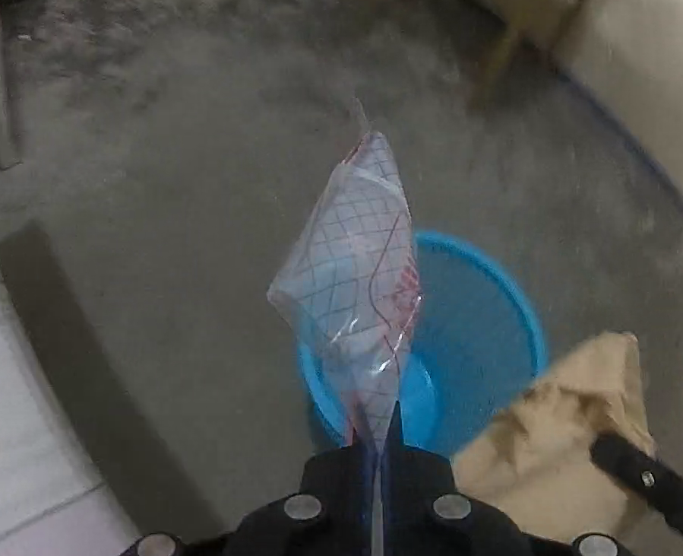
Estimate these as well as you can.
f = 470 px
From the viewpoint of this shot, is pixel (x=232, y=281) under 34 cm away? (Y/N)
N

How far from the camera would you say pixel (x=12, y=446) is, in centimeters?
about 12.7 cm

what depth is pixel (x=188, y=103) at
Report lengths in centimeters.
about 83.4 cm

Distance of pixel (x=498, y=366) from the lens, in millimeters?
about 512 mm

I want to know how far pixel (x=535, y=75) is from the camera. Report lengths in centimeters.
about 111.7 cm

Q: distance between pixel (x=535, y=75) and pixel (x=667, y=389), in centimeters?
about 86.9 cm

